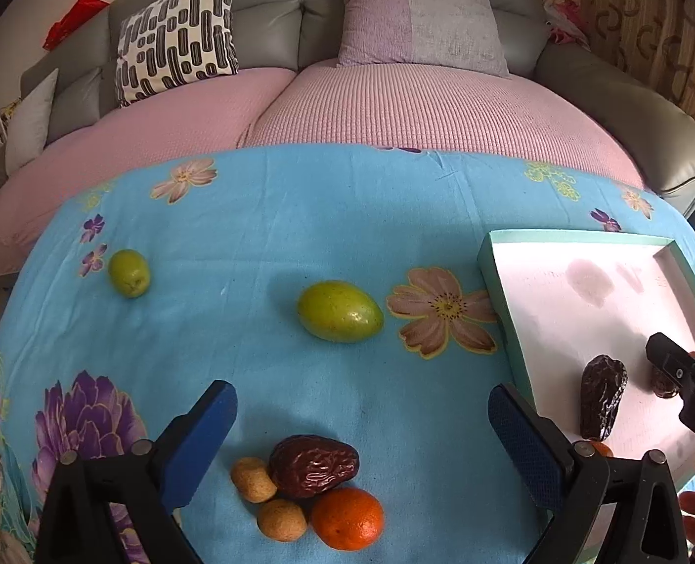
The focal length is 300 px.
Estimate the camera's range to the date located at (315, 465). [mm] 125 millimetres or so.
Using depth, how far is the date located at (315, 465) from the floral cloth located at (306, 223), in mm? They're about 189 millimetres apart.
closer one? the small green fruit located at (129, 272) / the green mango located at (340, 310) The green mango is the nearer one.
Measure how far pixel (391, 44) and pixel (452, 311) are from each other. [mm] Roughly 632 millimetres in a straight line.
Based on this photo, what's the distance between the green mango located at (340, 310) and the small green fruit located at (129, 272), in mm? ~183 millimetres
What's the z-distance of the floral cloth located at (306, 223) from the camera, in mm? Somewhere near 254 millimetres.
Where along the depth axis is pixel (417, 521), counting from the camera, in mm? Maybe 123 millimetres.
